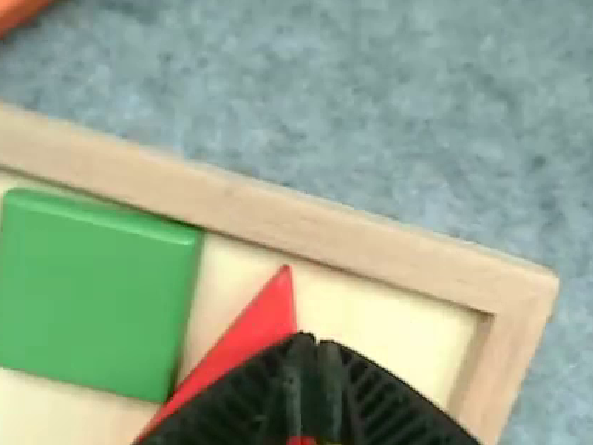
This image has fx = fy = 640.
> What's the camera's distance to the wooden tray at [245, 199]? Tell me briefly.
It's roughly 11.6 centimetres from the lens.
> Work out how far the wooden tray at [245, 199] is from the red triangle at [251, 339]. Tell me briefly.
It comes to 2.8 centimetres.
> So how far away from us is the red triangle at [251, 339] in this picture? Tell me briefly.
It's 12.5 centimetres away.
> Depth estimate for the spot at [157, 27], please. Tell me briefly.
12.1 centimetres from the camera.
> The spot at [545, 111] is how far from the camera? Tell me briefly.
I'd estimate 11.6 centimetres.
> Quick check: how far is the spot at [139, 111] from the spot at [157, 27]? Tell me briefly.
Around 1.6 centimetres.
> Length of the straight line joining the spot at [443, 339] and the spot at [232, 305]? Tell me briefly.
Best guess: 4.3 centimetres.
